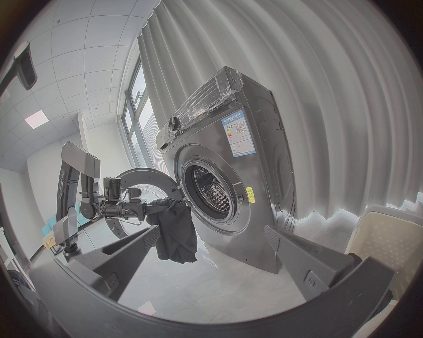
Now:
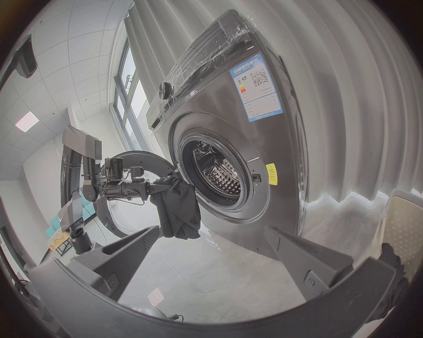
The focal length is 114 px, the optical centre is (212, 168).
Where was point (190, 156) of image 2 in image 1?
[191, 175]
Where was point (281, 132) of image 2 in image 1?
[255, 165]
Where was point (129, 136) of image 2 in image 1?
[134, 147]
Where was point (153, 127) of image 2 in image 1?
[161, 148]
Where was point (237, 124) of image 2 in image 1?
[225, 158]
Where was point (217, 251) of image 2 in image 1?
[210, 262]
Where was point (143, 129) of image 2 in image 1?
[148, 142]
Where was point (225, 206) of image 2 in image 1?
[218, 220]
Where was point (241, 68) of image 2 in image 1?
[229, 119]
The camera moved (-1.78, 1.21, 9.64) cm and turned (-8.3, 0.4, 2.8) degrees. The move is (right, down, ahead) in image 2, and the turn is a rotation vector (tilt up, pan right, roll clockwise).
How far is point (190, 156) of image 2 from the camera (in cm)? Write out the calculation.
In image 1: (191, 175)
Lens distortion: small
Without the rotation = (191, 175) rotated by (8.3, -0.4, -2.8) degrees = (190, 160)
Shift in y = 160 - 156 = 4 px, too small to triangulate
Depth ≈ 51.4 cm
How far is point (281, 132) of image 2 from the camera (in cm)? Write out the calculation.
In image 1: (255, 165)
Lens distortion: too large to triangulate
Depth ≈ 17.8 cm
